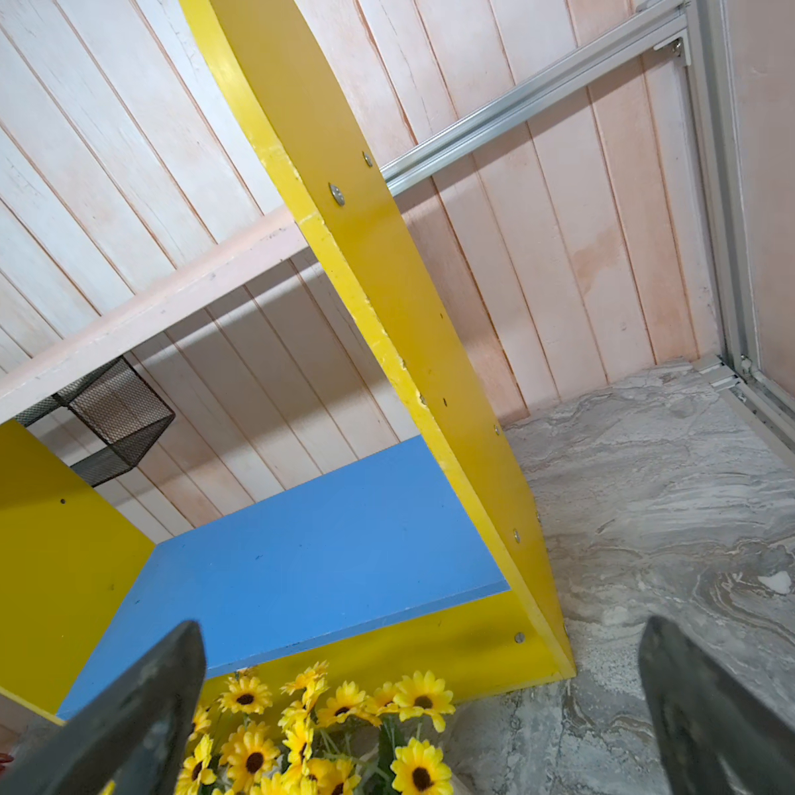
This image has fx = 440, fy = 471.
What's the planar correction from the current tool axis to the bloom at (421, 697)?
left by 0.4 centimetres, down by 20.5 centimetres
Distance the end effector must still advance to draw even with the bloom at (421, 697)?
11.2 centimetres
